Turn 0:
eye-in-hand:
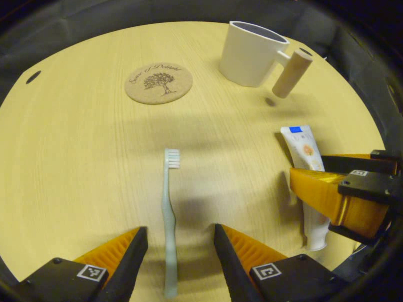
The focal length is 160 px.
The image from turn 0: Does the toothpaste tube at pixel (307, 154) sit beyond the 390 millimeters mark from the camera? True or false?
false

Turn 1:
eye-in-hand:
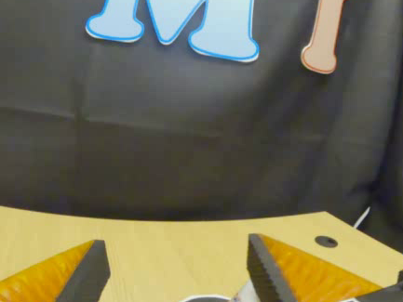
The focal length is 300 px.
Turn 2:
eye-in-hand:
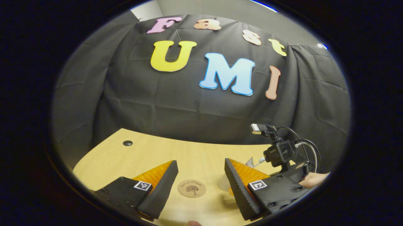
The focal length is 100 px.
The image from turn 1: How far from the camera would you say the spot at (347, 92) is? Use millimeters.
That's 865 millimeters.

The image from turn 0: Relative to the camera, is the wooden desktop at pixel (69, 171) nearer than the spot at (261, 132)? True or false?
true

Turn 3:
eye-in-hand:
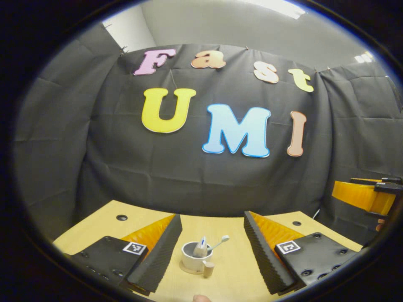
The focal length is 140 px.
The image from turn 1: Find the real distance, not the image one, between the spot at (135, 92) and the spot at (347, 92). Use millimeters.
approx 665 millimeters

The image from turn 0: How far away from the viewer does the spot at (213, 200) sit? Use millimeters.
Roughly 153 millimeters.

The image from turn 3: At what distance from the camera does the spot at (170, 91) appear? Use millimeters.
Its depth is about 805 millimeters.

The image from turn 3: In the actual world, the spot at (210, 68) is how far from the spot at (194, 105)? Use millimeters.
Approximately 359 millimeters.

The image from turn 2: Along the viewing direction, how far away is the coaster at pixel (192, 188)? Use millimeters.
Looks like 269 millimeters.

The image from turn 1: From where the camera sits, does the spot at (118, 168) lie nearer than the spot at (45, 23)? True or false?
false

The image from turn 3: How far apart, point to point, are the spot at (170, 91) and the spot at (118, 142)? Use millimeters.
About 528 millimeters.

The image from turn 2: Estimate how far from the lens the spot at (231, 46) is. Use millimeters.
Somewhere near 620 millimeters.

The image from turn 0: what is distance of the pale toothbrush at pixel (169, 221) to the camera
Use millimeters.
135 millimeters from the camera.

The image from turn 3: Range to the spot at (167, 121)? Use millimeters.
Close to 805 millimeters.

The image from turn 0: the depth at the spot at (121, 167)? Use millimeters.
The camera is 150 millimeters from the spot at (121, 167).

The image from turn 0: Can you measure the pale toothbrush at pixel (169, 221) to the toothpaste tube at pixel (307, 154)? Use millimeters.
It comes to 179 millimeters.

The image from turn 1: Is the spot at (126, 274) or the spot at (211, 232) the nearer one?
The spot at (126, 274), I think.

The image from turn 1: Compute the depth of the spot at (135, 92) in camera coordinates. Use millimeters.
It's roughly 648 millimeters from the lens.

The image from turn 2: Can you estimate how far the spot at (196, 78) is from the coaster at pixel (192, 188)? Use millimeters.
About 737 millimeters apart.

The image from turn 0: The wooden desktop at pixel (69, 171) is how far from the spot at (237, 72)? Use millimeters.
Best guess: 260 millimeters.

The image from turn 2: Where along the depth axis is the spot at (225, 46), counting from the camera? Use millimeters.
Roughly 622 millimeters.

